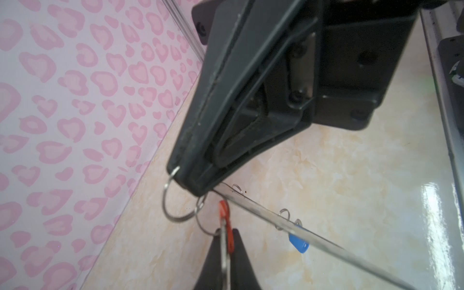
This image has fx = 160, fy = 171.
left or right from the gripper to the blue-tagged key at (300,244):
right
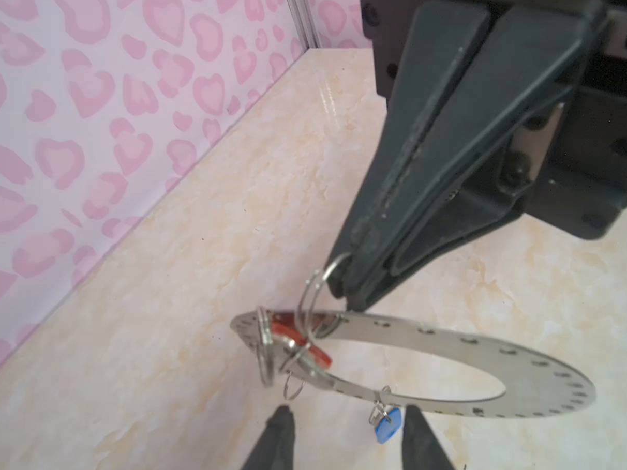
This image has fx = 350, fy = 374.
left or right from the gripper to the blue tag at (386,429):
right
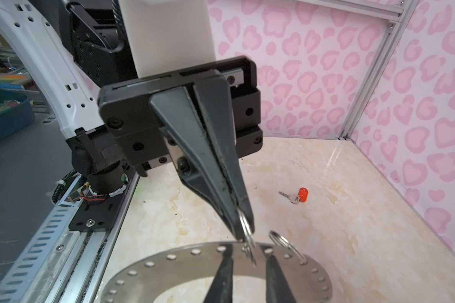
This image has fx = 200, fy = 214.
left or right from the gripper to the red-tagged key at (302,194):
right
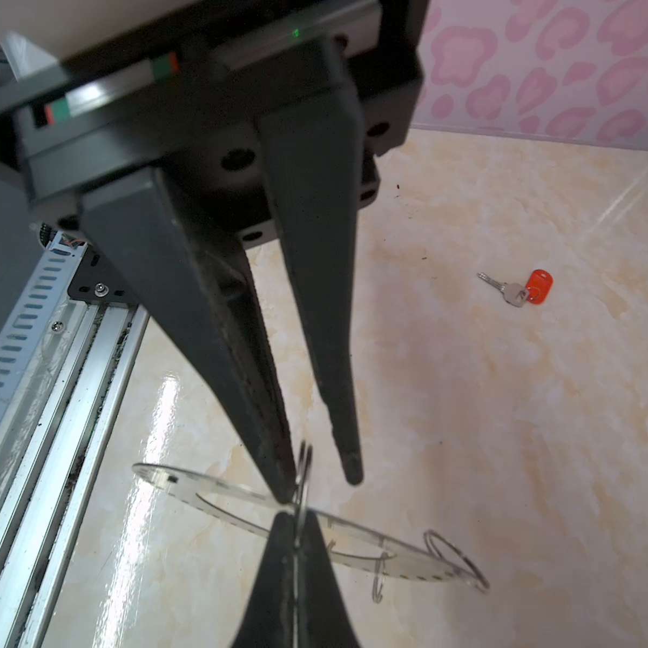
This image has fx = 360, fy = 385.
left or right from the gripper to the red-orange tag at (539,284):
right
